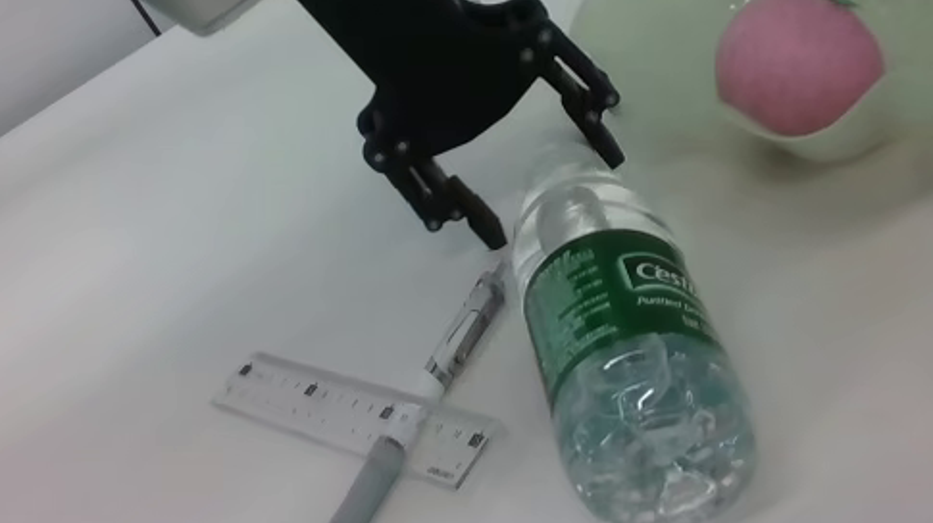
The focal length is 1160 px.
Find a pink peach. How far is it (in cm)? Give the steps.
Pixel: (789, 60)
Edge pixels: (742, 114), (848, 8)
Size in pixels = sqrt((848 - 742)**2 + (114 - 8)**2) = 150 px
Real size ~ 5.7 cm
Distance = focal length * real size / size in pixels = 1160 * 5.7 / 150 = 44.1 cm
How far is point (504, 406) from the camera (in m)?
0.430
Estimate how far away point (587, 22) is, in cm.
51.6
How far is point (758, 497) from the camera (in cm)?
35.8
